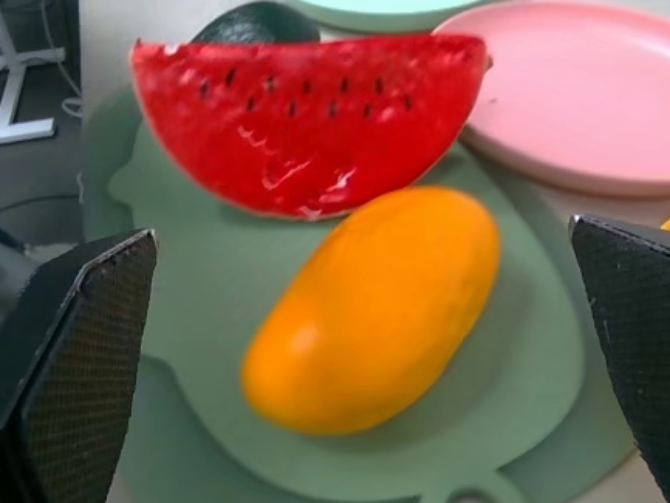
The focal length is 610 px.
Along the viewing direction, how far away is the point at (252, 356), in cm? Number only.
18.3
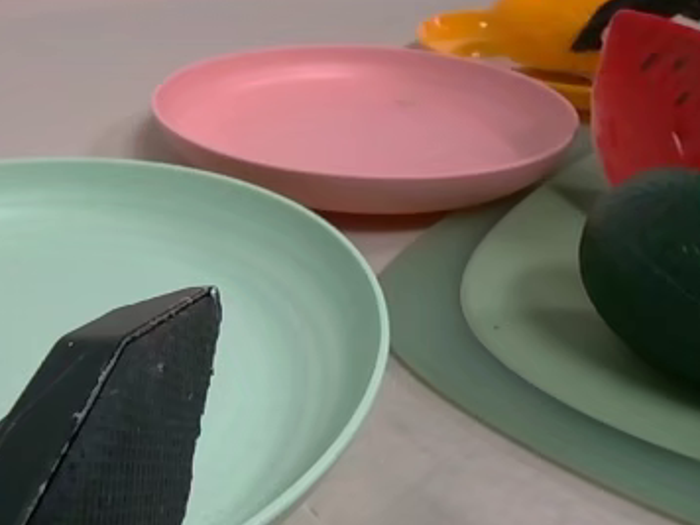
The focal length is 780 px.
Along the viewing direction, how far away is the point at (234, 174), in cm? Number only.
29.3
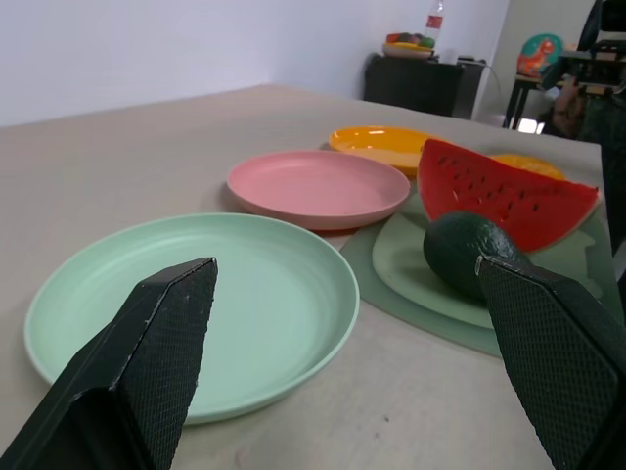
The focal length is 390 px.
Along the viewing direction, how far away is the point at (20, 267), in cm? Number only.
27.2
